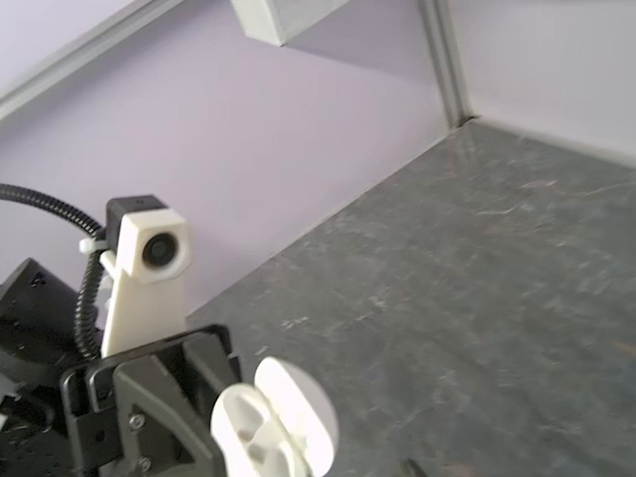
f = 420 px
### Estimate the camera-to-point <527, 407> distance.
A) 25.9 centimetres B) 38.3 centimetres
B

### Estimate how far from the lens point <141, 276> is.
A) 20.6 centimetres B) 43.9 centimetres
A

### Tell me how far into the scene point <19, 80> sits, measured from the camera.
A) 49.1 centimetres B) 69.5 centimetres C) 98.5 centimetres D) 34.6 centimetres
A

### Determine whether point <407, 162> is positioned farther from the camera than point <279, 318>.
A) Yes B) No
A

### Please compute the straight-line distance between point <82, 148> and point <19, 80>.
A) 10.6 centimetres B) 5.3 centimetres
A

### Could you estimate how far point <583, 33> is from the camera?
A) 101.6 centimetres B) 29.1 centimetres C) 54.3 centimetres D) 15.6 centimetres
C

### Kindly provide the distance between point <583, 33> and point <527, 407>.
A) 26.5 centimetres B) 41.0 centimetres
B

